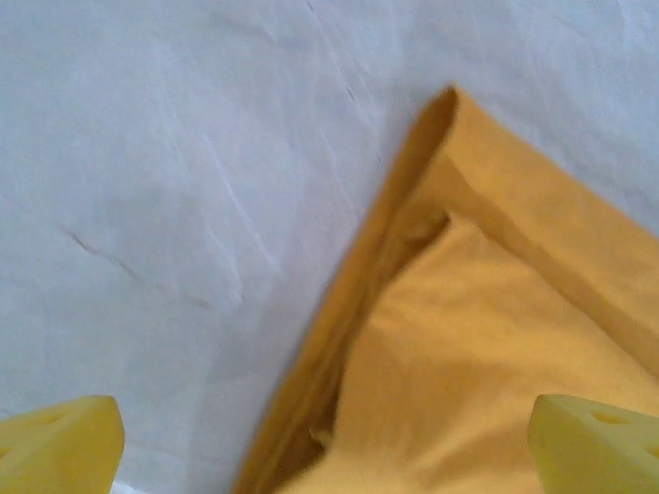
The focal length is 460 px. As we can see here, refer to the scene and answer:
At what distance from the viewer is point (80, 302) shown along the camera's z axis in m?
0.134

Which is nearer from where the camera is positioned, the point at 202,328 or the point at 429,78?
the point at 202,328

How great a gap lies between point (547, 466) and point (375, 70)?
5.20 inches

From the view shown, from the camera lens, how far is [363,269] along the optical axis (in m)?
0.165

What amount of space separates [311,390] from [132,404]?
5.8 centimetres

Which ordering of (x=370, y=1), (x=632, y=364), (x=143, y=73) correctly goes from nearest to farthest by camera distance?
1. (x=143, y=73)
2. (x=370, y=1)
3. (x=632, y=364)

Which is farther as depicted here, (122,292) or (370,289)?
(370,289)

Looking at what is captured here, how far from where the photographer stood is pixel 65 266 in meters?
0.132

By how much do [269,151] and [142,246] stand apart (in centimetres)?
5.1

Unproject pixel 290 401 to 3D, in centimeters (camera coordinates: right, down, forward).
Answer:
(-1.4, 5.4, 15.8)

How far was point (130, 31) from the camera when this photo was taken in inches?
5.28

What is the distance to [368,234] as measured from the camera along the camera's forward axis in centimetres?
16.5

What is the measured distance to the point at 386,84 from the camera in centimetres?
16.4

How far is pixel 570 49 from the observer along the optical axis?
0.193 meters

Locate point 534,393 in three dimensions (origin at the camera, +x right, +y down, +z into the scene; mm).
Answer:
(86, 61, 191)

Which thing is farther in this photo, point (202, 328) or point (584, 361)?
point (584, 361)

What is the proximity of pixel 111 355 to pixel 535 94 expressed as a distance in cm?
18.6

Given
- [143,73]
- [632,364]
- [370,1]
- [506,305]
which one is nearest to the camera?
[143,73]

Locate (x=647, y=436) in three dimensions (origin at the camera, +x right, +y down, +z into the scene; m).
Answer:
(0.050, 0.030, 0.072)

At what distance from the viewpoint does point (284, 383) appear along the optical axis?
0.157 metres

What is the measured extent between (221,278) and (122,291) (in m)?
0.030

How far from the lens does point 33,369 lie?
0.130 meters

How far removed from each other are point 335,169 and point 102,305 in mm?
87
